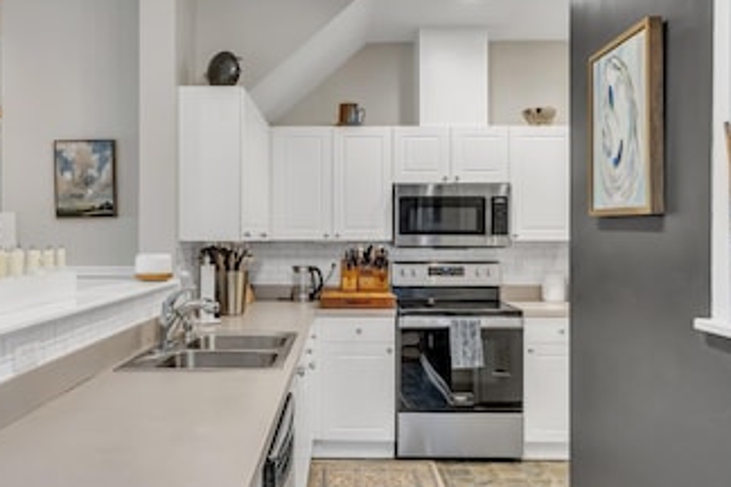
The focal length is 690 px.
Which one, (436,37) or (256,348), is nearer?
(256,348)

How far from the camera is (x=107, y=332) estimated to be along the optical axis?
7.68 ft

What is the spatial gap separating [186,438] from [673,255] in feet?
4.20

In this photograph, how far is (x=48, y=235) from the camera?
3.79 m

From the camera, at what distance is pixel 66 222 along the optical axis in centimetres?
379

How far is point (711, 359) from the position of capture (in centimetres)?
164

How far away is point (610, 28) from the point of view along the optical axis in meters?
2.23

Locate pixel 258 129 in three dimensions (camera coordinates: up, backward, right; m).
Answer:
(0.63, -3.84, -0.60)

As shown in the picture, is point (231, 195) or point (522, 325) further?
point (522, 325)

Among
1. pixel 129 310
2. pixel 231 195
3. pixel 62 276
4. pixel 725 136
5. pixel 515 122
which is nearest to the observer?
pixel 725 136

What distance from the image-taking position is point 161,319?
2693 millimetres

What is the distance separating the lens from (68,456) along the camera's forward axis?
1310 mm

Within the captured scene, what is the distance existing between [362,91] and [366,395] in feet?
6.82

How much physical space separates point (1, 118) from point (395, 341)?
8.42 feet

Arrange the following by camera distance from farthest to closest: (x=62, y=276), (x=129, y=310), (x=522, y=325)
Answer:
(x=522, y=325) → (x=129, y=310) → (x=62, y=276)

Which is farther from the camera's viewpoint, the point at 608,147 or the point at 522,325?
the point at 522,325

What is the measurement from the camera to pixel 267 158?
4.16 m

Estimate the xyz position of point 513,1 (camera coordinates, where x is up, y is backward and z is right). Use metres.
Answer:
(1.39, -4.03, 0.84)

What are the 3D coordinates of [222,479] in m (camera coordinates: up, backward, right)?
(-0.41, -1.20, -0.25)

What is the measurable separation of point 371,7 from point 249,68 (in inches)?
32.7

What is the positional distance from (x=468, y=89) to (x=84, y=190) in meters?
2.41

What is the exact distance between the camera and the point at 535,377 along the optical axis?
13.1 feet

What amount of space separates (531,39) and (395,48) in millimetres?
924
